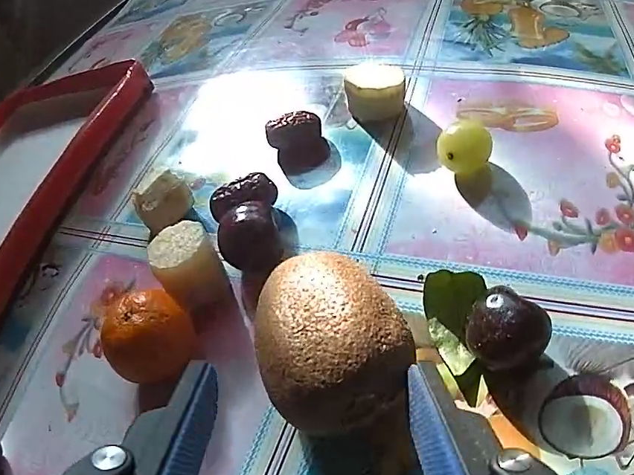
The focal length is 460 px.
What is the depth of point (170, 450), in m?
0.081
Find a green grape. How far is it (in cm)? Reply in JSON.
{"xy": [463, 145], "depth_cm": 18.3}
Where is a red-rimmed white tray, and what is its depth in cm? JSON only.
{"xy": [5, 189], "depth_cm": 31.2}
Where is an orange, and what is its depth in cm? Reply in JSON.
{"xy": [149, 340], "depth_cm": 15.3}
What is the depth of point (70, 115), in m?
0.350
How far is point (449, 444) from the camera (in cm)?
8.2
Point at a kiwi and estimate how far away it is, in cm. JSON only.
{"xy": [335, 350], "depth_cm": 12.2}
